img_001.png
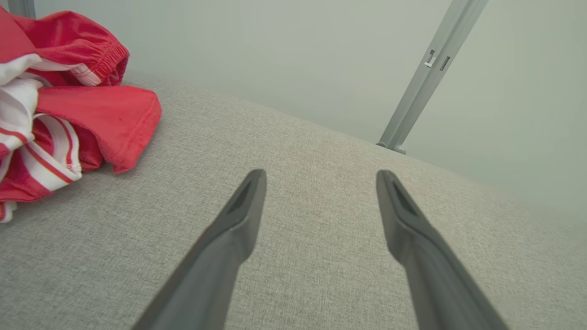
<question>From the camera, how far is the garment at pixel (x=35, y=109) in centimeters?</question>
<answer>19.9</answer>
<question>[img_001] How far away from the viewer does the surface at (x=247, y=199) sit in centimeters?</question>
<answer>8.8</answer>
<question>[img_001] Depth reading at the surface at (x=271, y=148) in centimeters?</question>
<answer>33.5</answer>
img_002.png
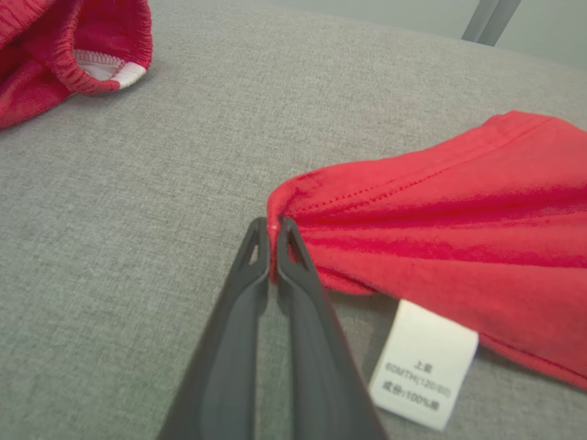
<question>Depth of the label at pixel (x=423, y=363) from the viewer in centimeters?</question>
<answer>10.1</answer>
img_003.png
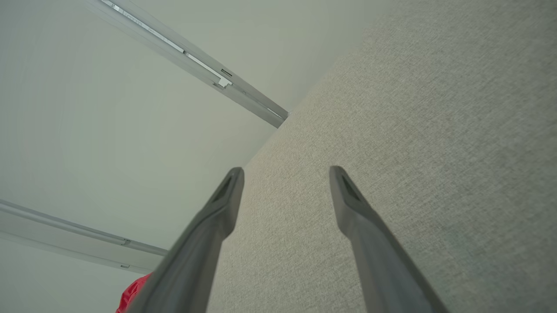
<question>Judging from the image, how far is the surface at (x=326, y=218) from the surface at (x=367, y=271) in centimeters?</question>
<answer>15.0</answer>
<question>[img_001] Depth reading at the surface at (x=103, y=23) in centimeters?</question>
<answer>70.5</answer>
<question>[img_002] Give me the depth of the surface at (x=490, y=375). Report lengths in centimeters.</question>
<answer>11.0</answer>
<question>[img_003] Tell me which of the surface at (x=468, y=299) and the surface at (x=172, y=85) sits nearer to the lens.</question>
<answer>surface at (x=468, y=299)</answer>
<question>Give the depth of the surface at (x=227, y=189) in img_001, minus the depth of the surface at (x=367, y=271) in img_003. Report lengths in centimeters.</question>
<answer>19.8</answer>
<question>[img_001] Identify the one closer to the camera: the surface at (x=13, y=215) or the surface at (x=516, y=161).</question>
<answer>surface at (x=13, y=215)</answer>
